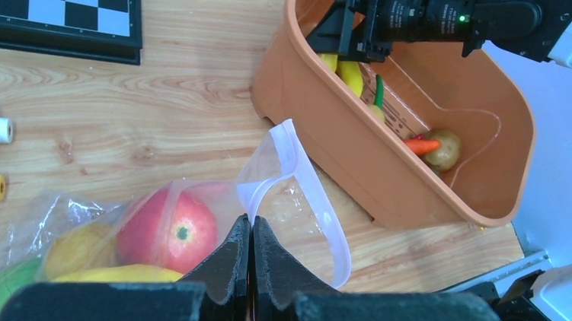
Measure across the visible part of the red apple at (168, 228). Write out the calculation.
True span ~ 4.6 cm
Edges: (162, 266), (173, 203)
Span in the image = sqrt((173 - 162)**2 + (266 - 203)**2) = 64 px
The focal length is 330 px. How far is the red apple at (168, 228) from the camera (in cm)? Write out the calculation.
Distance = focal length * true span / span in the image = 330 * 4.6 / 64 = 23.7 cm
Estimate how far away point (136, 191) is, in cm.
39.5
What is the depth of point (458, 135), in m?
0.560
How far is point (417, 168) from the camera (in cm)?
35.3
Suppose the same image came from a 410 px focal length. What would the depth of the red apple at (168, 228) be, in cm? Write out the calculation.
Distance = focal length * true span / span in the image = 410 * 4.6 / 64 = 29.5 cm
